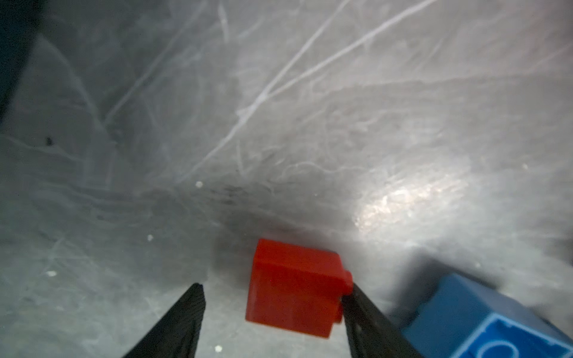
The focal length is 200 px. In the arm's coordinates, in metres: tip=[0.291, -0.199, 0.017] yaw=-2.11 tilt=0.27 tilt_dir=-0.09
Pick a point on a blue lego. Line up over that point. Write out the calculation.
Blue lego: at (470, 322)
Going straight down, the gripper lands at: (274, 296)
Offset right in the image ≈ 0.074 m
Offset up in the image ≈ 0.007 m, after correcting for the viewing angle (in raw pixels, the point is below the landing spot)
Image right, in the arm's axes = (cos(yaw), sin(yaw)) = (cos(-2.11), sin(-2.11)) = (-0.513, -0.858)
Image up, in the arm's axes = (-sin(yaw), cos(yaw)) = (0.858, -0.513)
Move = offset right × image right + offset up × image up = 0.074 × (-0.513, -0.858) + 0.007 × (0.858, -0.513) = (-0.032, -0.067) m
New position = tip + move = (0.291, -0.199) + (-0.032, -0.067) = (0.259, -0.266) m
Length of the move = √((-0.032)² + (-0.067)²) = 0.074 m
Already lined up (within 0.02 m)? 0.074 ≥ 0.02, so no
